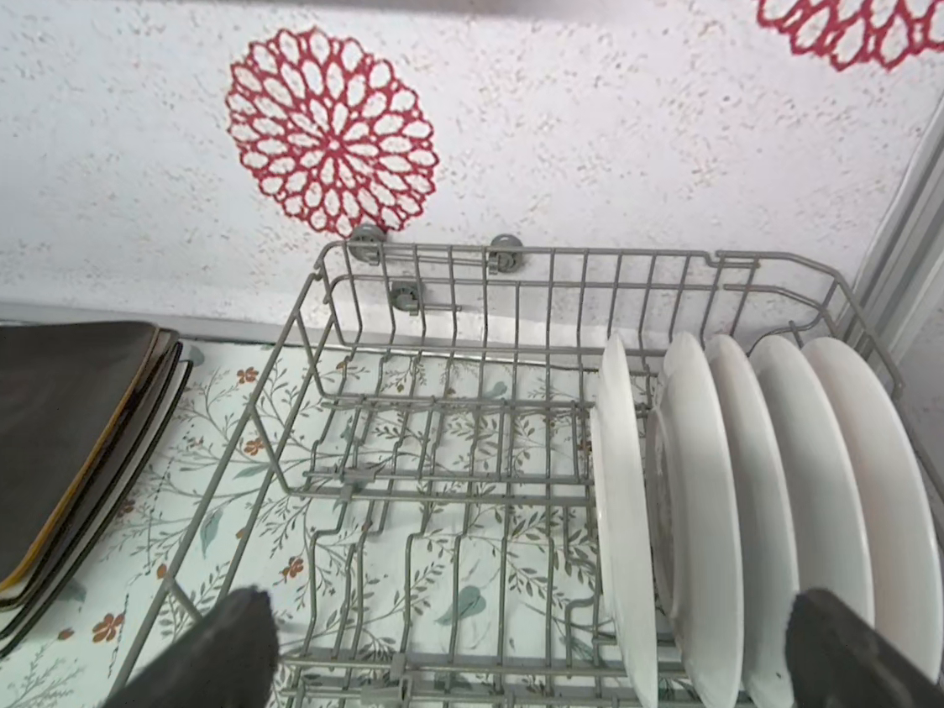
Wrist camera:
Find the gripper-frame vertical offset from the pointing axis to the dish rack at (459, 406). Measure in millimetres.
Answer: It's 199 mm down.
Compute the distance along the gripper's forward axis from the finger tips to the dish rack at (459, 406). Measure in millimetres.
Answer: Still 321 mm.
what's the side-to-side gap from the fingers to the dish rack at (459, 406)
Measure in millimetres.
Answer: 56 mm to the left, approximately.
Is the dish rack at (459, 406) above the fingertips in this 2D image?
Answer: Yes.
